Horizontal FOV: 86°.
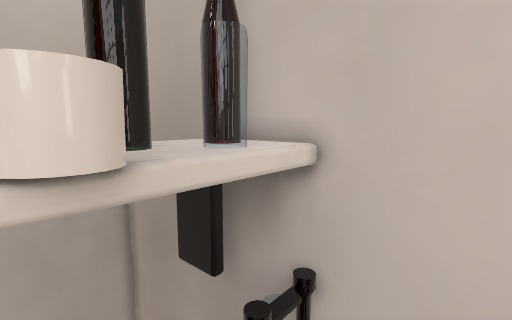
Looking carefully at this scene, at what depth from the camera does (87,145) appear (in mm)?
146

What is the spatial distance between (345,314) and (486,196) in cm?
23.4

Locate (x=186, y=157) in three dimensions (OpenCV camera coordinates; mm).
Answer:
(-57, -2, 228)

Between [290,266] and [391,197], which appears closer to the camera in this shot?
[391,197]

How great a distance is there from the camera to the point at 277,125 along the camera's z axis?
1.410 feet

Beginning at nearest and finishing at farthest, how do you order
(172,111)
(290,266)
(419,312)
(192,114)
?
1. (419,312)
2. (290,266)
3. (192,114)
4. (172,111)

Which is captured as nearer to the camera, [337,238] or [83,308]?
[337,238]

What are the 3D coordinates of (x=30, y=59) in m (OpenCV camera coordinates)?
(-0.104, -0.046, 0.128)

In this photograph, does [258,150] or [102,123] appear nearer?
[102,123]

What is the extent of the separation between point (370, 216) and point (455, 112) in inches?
5.86

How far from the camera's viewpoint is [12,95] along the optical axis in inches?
5.04

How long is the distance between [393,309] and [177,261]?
0.483 meters

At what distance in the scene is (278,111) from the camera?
1.398 ft

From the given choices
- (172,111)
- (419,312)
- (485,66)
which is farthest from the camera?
(172,111)

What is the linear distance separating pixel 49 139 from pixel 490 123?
1.149ft

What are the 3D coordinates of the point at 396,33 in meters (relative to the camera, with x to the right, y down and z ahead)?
(0.157, -0.141, 0.310)

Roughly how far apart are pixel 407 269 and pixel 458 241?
2.58 inches

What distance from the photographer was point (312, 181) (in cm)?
39.8

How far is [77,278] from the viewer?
725 mm

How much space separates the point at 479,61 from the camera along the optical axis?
266 mm

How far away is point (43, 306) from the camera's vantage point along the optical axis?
67.4cm

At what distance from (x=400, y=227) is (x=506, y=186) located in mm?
108

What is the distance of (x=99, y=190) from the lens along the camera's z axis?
0.175 metres
